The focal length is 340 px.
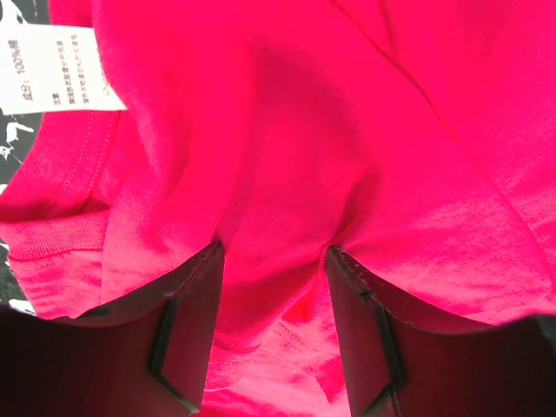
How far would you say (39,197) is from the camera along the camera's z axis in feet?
0.472

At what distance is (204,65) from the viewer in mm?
114

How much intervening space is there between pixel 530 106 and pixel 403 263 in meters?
0.072

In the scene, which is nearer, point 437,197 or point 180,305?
point 180,305

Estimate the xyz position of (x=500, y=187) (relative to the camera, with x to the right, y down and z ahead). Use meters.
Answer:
(0.082, -0.009, 0.125)

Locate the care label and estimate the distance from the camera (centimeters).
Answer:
[56,70], 12.1 centimeters

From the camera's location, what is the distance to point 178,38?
0.358ft

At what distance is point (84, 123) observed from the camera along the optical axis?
12.9 cm

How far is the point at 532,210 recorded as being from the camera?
0.129 m

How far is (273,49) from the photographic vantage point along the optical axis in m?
0.109

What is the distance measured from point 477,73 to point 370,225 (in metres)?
0.063

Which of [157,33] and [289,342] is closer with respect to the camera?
[157,33]

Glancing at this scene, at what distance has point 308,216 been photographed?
0.449ft

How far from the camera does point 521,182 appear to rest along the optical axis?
4.86 inches

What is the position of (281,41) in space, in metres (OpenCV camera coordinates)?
(0.001, -0.054, 0.108)

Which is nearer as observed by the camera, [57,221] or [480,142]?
[480,142]

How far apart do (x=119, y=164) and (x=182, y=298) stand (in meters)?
0.074

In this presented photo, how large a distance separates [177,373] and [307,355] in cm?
11.1
